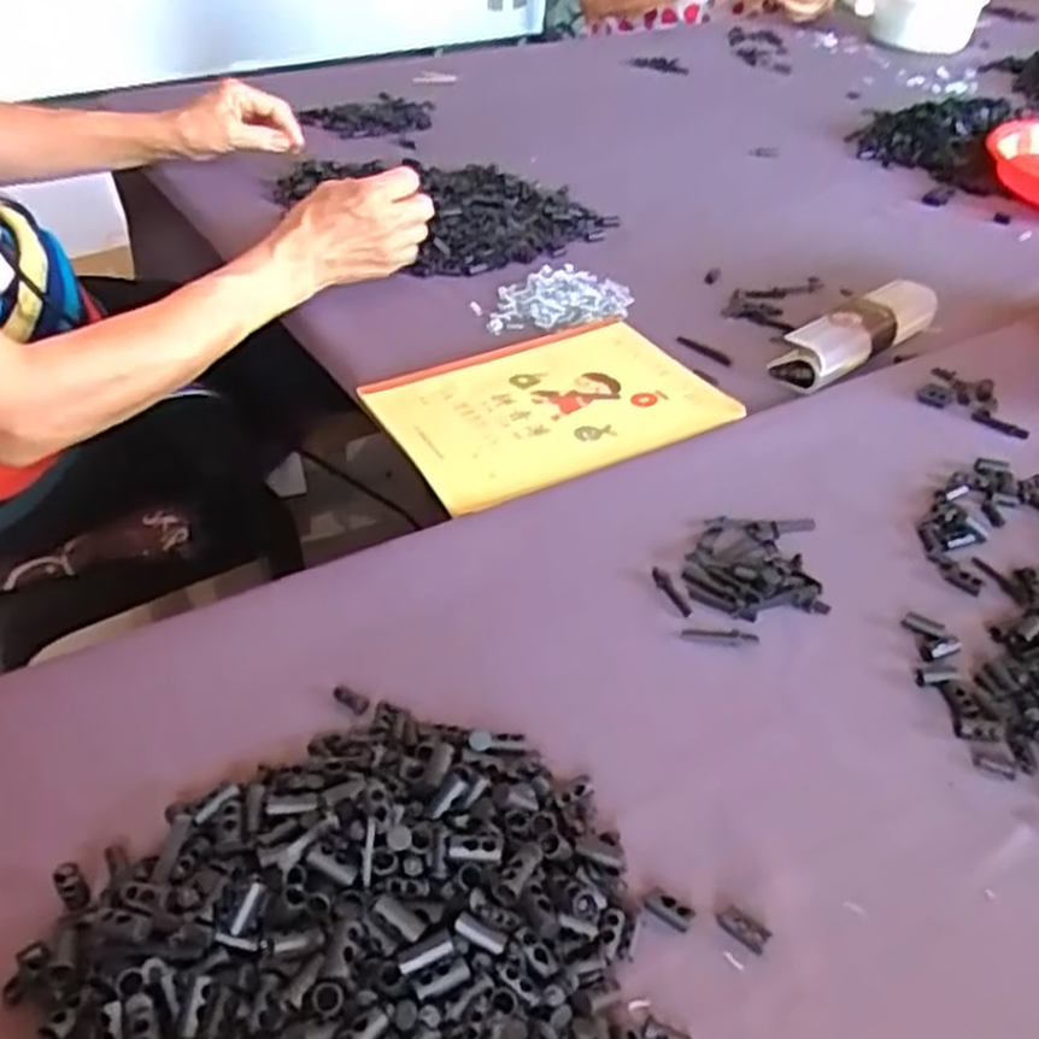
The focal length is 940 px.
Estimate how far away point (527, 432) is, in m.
0.607
